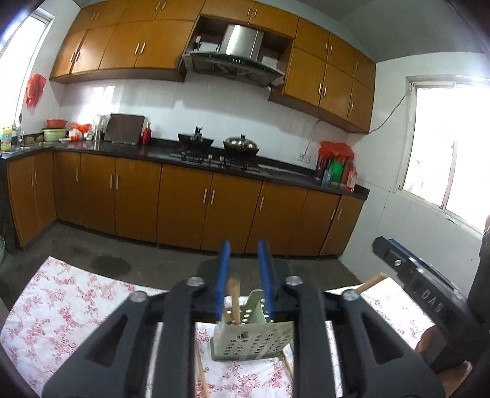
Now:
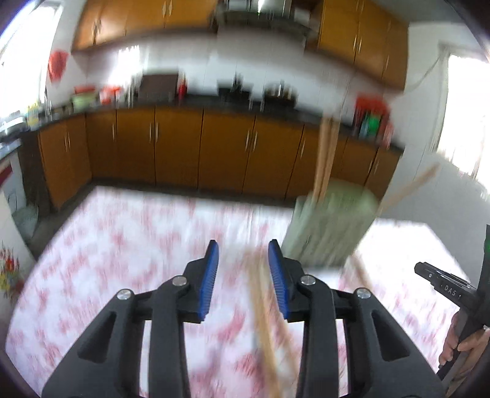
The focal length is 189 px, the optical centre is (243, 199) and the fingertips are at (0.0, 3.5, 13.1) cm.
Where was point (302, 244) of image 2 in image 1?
[225, 349]
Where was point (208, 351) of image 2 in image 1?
out of view
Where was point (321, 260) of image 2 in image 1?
[251, 355]
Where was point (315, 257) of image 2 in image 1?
[243, 353]
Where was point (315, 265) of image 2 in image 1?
[245, 358]
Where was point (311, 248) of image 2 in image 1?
[235, 350]
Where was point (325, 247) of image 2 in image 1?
[250, 349]
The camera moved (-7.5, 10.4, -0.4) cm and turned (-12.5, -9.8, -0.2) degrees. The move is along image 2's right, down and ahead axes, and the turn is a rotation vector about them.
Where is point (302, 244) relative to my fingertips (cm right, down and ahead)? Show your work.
Same point in image 1: (225, 349)
Lens distortion: too large to triangulate
Depth ~ 26.6 cm
Right of the camera ~ 8.8 cm
Down from the camera ~ 6.6 cm
Offset = (right, down, depth) - fingertips = (8.8, 6.6, 26.6) - (0.0, 3.5, 13.1) = (8.8, 3.1, 13.5) cm
Would closing now pinch that exact spot? no
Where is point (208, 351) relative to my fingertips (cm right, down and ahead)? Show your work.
Same point in image 1: out of view, so can't triangulate
Depth ~ 17.2 cm
Right of the camera ~ -4.3 cm
Down from the camera ~ 18.6 cm
Offset = (right, down, depth) - fingertips = (-4.3, 18.6, 17.2) - (0.0, 3.5, 13.1) = (-4.3, 15.1, 4.1) cm
Would closing now pinch that exact spot? no
